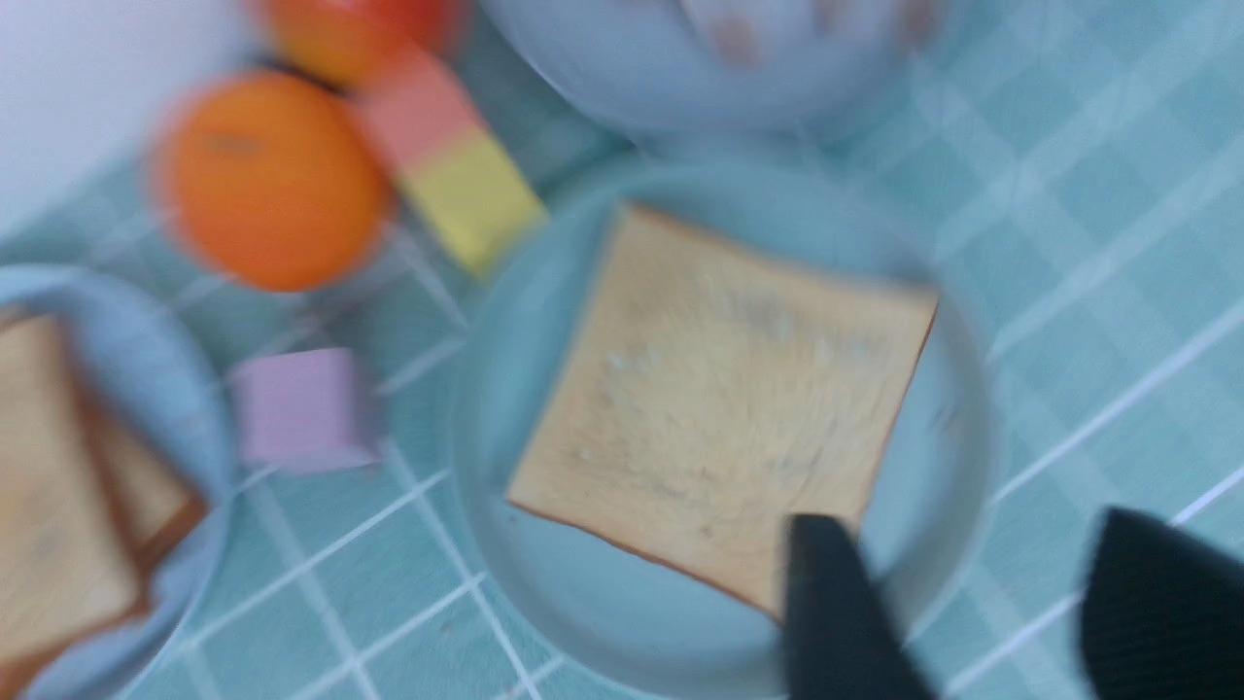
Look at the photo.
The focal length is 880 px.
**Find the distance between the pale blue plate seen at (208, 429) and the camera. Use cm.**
The camera is 33 cm from the pale blue plate seen at (208, 429).

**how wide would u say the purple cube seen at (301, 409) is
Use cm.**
I'd put it at 5 cm.

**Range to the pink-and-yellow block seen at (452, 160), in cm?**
It's 30 cm away.

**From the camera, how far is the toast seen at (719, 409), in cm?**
The toast seen at (719, 409) sits about 27 cm away.

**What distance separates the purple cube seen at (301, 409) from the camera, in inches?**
About 12 in.

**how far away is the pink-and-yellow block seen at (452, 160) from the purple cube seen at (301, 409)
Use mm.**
About 98 mm, straight-line.

